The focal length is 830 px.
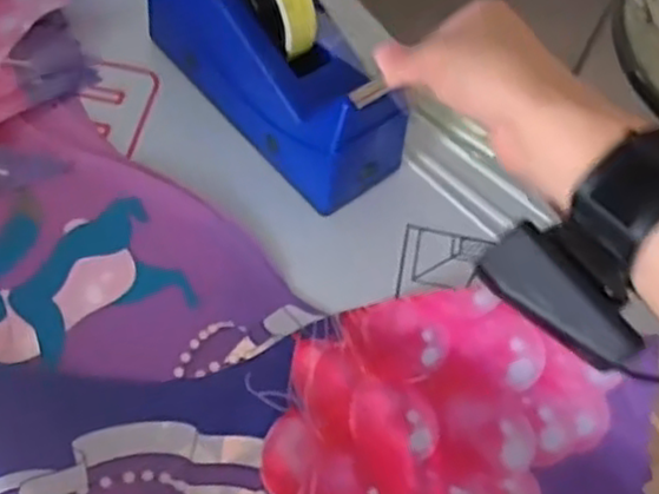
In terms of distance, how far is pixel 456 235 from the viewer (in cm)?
54.7

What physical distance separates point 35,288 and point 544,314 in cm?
31.0

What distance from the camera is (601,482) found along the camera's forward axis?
0.48 metres

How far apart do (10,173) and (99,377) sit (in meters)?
0.16

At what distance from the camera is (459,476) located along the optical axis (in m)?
0.46

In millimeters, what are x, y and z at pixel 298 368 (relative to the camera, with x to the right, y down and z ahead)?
(-18, 71, 490)

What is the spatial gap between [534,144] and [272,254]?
0.22 meters

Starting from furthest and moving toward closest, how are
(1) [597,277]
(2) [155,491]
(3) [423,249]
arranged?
(3) [423,249] > (2) [155,491] > (1) [597,277]

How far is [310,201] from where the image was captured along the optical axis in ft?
1.78

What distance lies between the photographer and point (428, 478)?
463mm

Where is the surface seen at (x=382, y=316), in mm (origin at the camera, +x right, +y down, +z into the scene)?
(32, 43, 512)

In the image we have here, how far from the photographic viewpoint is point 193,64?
58.0 centimetres

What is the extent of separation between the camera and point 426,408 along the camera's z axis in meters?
0.49

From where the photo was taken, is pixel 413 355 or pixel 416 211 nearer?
pixel 413 355

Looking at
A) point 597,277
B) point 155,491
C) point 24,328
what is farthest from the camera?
point 24,328

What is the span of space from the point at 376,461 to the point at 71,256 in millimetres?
225

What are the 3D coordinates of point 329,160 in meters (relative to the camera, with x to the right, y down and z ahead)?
(0.000, -0.053, 0.509)

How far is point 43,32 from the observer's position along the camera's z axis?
23.14 inches

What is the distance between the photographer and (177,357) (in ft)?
1.60

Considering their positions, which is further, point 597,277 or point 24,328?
point 24,328

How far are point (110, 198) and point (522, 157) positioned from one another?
28.7 cm

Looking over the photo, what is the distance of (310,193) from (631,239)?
0.25m
